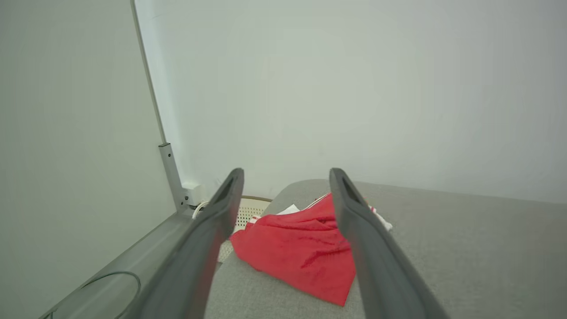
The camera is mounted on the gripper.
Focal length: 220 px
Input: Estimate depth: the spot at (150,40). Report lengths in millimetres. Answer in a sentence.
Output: Looking through the camera, the spot at (150,40) is about 715 mm away.
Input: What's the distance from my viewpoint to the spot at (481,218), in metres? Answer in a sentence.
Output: The distance between the lens and the spot at (481,218) is 0.34 m.
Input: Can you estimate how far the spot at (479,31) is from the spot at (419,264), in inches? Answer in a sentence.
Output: The spot at (419,264) and the spot at (479,31) are 20 in apart.
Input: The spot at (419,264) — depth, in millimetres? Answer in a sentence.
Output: The distance between the lens and the spot at (419,264) is 261 mm.
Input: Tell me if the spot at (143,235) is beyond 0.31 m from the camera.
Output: yes
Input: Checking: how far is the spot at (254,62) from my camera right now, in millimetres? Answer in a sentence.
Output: The spot at (254,62) has a depth from the camera of 655 mm.
